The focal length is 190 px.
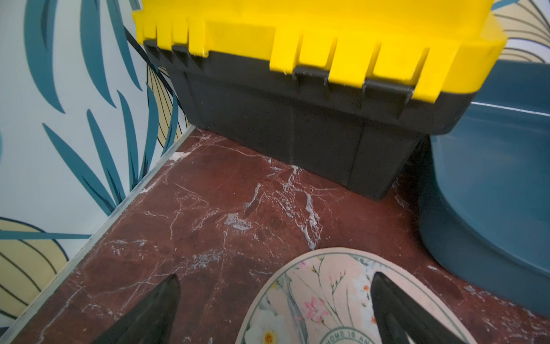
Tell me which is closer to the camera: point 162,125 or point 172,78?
point 172,78

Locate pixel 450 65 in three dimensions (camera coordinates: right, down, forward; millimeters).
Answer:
(98, -55, 107)

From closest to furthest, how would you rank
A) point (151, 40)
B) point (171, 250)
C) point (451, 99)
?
point (451, 99) → point (171, 250) → point (151, 40)

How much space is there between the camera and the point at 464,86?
0.11 metres

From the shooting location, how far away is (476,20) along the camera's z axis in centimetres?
10.5

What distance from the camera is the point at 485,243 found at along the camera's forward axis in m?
0.12

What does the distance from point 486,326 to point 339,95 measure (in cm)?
20.0

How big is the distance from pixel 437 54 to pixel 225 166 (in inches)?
9.39

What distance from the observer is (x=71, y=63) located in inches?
8.69

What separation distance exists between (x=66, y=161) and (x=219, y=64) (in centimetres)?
21.4

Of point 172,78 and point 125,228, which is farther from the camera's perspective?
point 172,78

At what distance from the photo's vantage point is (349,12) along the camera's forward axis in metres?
0.12

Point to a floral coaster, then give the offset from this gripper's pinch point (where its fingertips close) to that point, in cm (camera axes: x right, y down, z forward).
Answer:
(321,298), offset (4.0, 5.1, 6.8)

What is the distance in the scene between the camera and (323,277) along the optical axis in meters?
0.17

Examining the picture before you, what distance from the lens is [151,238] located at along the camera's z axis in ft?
0.68

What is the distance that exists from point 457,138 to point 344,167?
0.675 ft

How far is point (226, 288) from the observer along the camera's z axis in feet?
0.56

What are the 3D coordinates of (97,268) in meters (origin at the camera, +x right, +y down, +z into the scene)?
(-0.173, 0.089, 0.188)
